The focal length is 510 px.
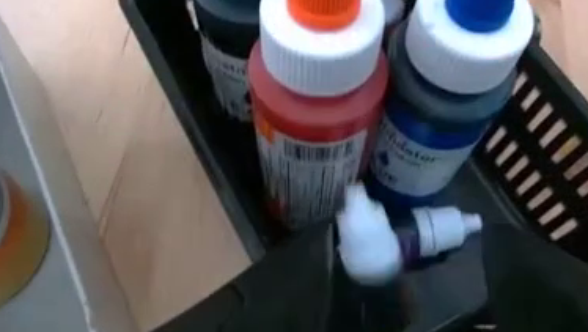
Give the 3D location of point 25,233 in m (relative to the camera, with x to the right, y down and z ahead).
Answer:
(-0.084, 0.021, 0.173)

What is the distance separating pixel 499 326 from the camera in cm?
9.3

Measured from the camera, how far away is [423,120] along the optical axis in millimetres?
125

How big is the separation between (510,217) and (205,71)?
0.13 metres

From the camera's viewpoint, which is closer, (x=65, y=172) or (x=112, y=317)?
(x=112, y=317)

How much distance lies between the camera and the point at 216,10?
130 mm

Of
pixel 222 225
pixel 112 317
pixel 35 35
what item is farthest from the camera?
pixel 35 35

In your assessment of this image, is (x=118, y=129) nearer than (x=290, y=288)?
No

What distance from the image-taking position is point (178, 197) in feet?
0.64

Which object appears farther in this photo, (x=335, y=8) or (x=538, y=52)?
(x=538, y=52)

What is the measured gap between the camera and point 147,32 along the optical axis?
6.08 inches

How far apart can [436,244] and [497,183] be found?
0.149 ft

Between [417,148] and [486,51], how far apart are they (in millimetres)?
39

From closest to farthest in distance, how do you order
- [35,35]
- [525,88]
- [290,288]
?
[290,288]
[525,88]
[35,35]

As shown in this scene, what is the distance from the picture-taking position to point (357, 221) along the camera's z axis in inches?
5.76

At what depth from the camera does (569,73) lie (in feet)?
0.72

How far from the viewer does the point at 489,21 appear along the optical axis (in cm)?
10.4

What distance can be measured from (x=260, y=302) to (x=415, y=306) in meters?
0.12

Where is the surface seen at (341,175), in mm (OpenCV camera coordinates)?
(14, 3, 142)

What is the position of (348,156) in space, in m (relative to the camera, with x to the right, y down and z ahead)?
(0.015, -0.003, 0.133)

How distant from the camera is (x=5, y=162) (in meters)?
0.20

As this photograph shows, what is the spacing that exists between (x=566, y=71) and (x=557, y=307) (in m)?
0.19

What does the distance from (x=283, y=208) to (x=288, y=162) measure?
0.112 feet
